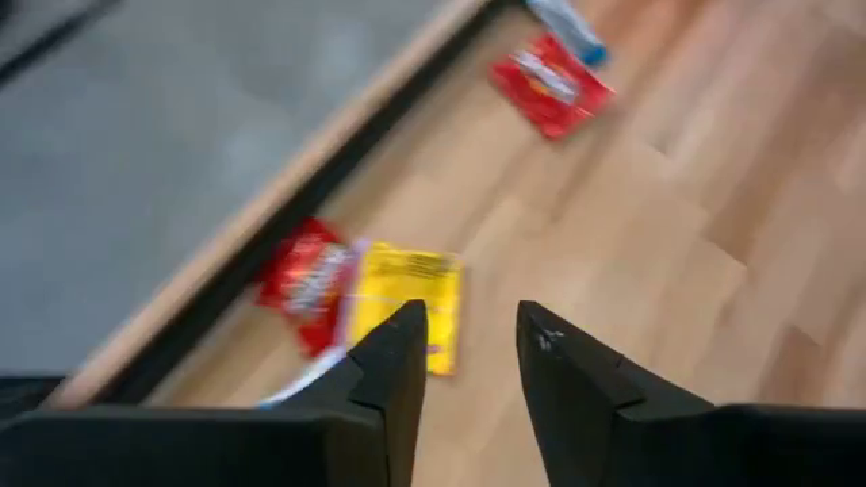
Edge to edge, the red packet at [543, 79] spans 82 millimetres.
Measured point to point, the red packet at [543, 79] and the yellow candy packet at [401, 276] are 203 millimetres apart.
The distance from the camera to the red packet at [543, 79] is 357 millimetres.
